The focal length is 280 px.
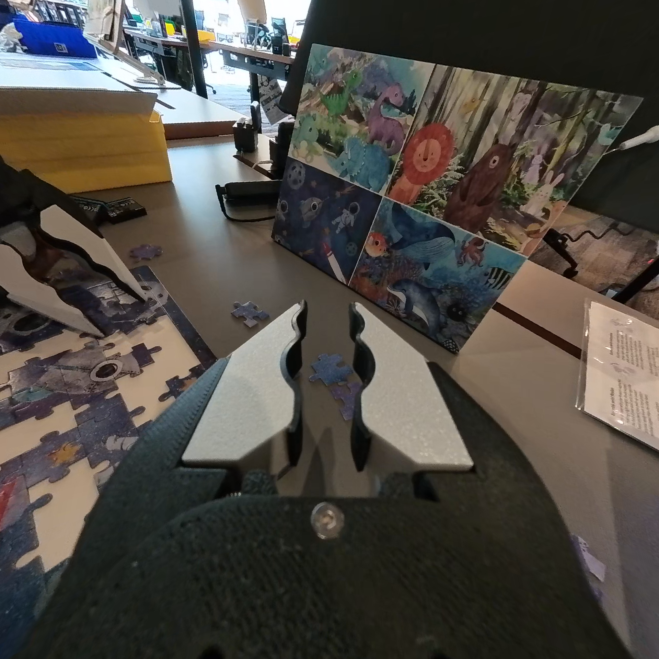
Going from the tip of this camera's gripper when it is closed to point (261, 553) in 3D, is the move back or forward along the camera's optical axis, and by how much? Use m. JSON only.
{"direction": "back", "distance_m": 0.107}

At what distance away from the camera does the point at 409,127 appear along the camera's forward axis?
0.866 ft

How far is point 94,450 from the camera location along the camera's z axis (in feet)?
0.634

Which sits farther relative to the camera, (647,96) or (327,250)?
(327,250)

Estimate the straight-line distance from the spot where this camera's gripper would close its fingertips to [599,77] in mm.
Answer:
251

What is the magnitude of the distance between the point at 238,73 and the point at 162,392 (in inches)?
247.15

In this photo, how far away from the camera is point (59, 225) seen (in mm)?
234

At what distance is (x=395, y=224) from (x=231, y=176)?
1.407ft

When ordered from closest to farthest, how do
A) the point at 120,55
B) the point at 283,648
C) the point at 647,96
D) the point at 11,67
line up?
1. the point at 283,648
2. the point at 647,96
3. the point at 120,55
4. the point at 11,67

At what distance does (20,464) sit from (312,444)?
19.4cm

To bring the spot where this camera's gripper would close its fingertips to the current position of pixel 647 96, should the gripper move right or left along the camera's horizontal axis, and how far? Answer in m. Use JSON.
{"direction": "right", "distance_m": 0.224}

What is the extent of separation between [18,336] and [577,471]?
493mm

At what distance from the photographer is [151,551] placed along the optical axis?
4.6 centimetres

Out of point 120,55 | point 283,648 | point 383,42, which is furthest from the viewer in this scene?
point 120,55

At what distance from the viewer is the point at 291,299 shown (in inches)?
12.87

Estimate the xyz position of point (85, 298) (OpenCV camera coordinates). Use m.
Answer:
(-0.257, -0.033, 0.291)

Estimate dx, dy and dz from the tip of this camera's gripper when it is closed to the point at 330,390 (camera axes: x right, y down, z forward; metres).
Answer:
(0.000, 0.069, 0.095)

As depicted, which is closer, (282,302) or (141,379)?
(141,379)

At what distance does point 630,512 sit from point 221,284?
41.9cm

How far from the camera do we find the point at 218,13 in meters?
4.105

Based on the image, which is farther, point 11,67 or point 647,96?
point 11,67

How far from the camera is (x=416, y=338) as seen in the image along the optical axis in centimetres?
30.5

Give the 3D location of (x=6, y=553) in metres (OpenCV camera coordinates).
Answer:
(-0.180, 0.125, 0.154)

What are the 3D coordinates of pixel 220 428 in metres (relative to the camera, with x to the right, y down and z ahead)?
(-0.028, 0.025, 0.071)

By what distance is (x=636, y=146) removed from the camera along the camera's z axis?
0.672 ft

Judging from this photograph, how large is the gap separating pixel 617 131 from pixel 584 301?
0.912 ft

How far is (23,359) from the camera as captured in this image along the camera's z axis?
0.773 feet
